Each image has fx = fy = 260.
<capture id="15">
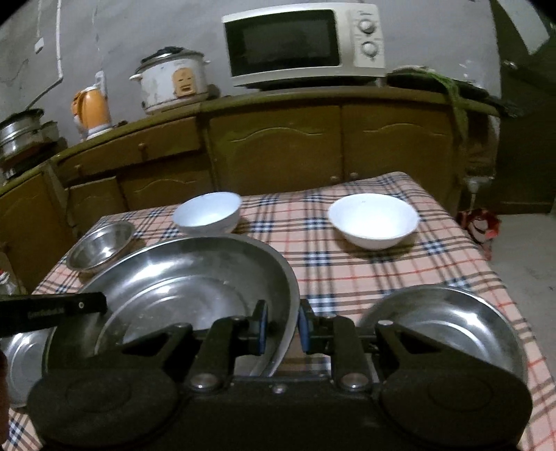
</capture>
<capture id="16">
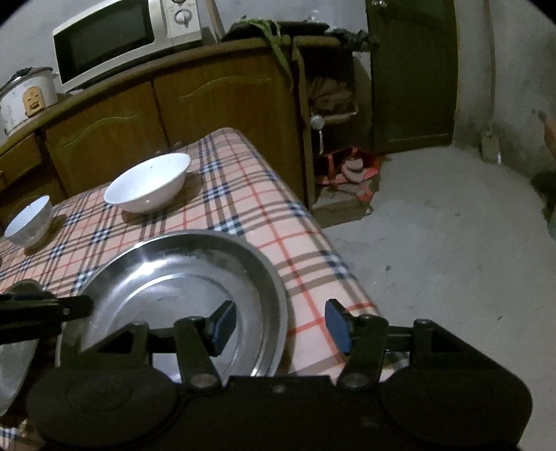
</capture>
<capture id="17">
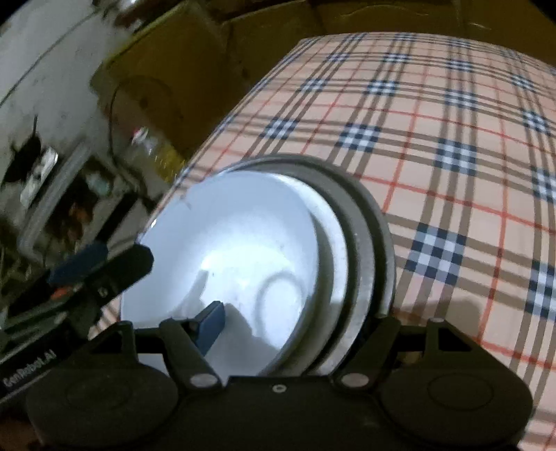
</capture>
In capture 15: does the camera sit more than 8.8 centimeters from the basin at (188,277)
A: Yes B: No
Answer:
A: Yes
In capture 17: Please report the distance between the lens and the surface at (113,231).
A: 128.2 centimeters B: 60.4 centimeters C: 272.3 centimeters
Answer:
A: 128.2 centimeters
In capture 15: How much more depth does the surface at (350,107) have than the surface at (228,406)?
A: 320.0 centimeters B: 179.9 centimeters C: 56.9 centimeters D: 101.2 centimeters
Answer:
C: 56.9 centimeters
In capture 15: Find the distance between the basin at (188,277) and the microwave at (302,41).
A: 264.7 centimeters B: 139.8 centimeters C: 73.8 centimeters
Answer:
C: 73.8 centimeters
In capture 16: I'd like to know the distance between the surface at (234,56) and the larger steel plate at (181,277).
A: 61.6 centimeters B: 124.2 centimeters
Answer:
A: 61.6 centimeters
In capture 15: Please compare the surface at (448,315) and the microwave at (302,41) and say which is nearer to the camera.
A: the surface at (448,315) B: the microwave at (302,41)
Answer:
A: the surface at (448,315)
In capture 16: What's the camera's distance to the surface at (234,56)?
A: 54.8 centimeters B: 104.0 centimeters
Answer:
A: 54.8 centimeters
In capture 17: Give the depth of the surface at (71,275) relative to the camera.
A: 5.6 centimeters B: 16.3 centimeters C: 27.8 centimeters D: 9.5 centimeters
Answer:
B: 16.3 centimeters
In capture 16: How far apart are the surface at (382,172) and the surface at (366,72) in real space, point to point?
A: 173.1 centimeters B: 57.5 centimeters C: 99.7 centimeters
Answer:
B: 57.5 centimeters
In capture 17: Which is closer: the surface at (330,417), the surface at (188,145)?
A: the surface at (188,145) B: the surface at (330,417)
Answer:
B: the surface at (330,417)
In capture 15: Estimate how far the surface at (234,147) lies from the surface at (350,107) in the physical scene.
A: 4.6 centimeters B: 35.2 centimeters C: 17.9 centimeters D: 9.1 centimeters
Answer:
B: 35.2 centimeters
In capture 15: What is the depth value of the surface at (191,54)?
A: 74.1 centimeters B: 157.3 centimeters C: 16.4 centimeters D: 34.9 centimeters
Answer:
A: 74.1 centimeters
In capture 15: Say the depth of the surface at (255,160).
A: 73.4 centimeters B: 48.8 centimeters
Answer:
A: 73.4 centimeters
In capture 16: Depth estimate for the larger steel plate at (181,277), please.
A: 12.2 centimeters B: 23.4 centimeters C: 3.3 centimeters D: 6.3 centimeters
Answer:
B: 23.4 centimeters
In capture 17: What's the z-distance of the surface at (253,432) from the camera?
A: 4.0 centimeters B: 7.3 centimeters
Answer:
A: 4.0 centimeters
